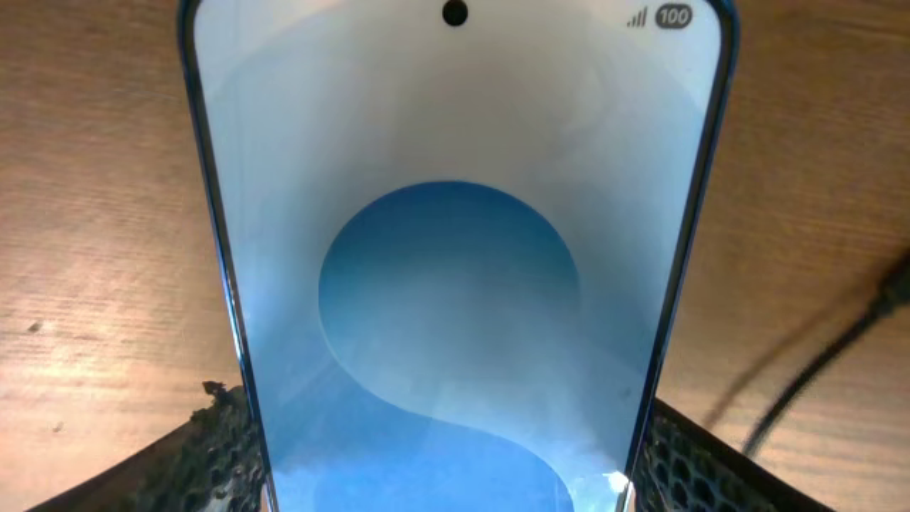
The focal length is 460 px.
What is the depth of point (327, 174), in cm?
6.8
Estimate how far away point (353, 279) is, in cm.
7.4
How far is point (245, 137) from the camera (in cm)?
6.6
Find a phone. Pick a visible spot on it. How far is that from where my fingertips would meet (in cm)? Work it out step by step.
Where the fingertips would meet: pixel (451, 420), depth: about 9.5 cm
Phone: pixel (457, 144), depth: about 6.6 cm
Ahead = object depth - fingertip depth = 6.6 - 9.5 = -2.9 cm
Right of the fingertips: about 0.1 cm
Down from the fingertips: about -5.0 cm
Straight-line distance = sqrt(ahead^2 + right^2 + down^2) = sqrt((-2.9)^2 + 0.1^2 + (-5.0)^2) = 5.8 cm
